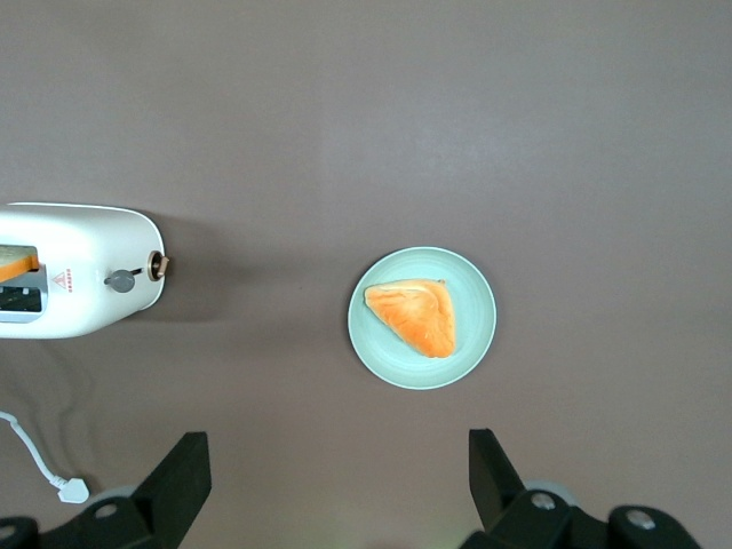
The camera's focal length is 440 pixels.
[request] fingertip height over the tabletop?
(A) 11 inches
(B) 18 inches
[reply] B
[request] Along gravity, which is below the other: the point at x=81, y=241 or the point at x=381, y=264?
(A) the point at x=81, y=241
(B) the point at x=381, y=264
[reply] B
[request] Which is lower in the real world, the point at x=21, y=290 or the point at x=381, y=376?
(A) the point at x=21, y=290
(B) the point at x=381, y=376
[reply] B
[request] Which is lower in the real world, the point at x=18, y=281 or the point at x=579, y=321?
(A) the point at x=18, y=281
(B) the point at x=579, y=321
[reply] B
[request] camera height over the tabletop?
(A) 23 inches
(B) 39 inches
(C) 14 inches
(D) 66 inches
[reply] A
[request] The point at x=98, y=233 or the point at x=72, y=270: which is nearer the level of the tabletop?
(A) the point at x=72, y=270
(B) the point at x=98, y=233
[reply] B
